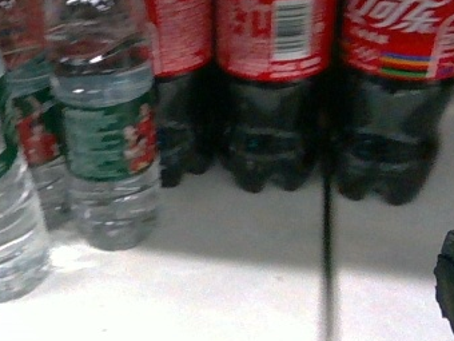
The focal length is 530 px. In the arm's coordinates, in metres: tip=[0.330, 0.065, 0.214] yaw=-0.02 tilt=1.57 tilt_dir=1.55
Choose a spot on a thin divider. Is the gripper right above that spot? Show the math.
Thin divider: pixel (327, 245)
Spot straight below the gripper: below the image
Gap right in the image ≈ 0.097 m
Gap up in the image ≈ 0.207 m
Image right, in the arm's axes = (cos(yaw), sin(yaw)) = (cos(-0.02), sin(-0.02)) = (1.000, -0.020)
Image up, in the arm's axes = (-sin(yaw), cos(yaw)) = (0.020, 1.000)
Move = gap right · image right + gap up · image up = 0.097 · (1.000, -0.020) + 0.207 · (0.020, 1.000) = (0.101, 0.205) m
New position = tip + move = (0.330, 0.065) + (0.101, 0.205) = (0.431, 0.270) m
Length of the move = √(0.101² + 0.205²) = 0.229 m
Lined up (within 0.02 m)? 0.229 ≥ 0.02, so no
